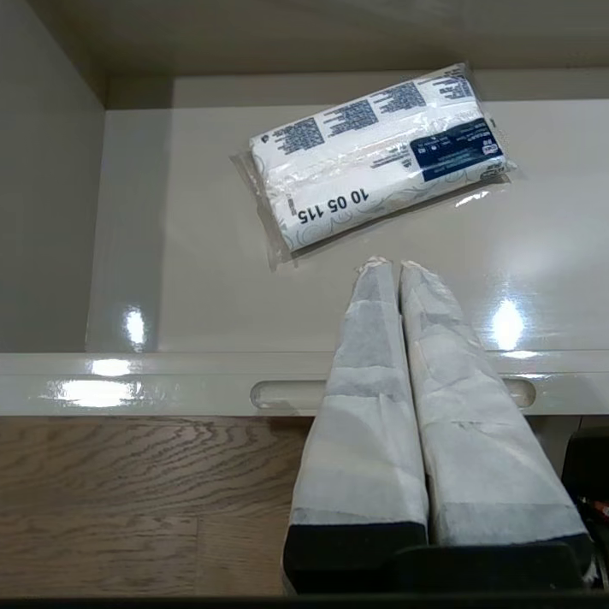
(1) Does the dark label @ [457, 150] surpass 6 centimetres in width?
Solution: No.
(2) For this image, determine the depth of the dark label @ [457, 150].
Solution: 43.8 centimetres or so.
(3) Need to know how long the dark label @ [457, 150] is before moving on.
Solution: Roughly 6.6 centimetres at its longest.
